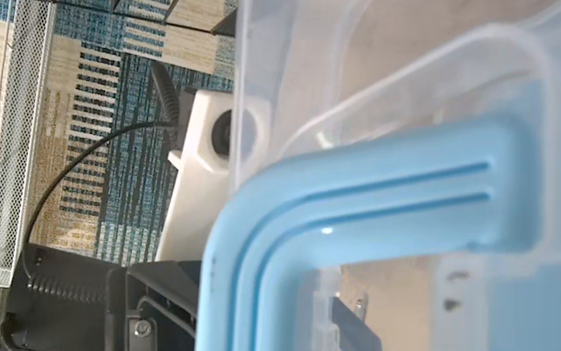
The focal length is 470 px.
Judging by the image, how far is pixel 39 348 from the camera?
0.804 feet

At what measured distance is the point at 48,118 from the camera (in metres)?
0.69

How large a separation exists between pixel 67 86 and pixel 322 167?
0.72 meters

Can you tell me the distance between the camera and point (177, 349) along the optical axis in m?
0.18

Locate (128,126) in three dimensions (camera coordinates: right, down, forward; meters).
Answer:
(-0.245, -0.071, 0.733)

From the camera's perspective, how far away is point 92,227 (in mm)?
719

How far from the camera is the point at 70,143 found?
0.70 metres

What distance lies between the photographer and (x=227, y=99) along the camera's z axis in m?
0.20

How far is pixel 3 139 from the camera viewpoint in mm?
641

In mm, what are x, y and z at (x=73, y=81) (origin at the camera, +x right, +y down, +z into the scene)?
(-318, -132, 701)

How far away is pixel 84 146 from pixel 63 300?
0.51 meters

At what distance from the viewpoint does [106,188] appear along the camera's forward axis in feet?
2.38

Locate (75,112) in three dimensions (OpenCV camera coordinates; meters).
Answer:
(-0.318, -0.089, 0.704)

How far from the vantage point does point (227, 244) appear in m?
0.08
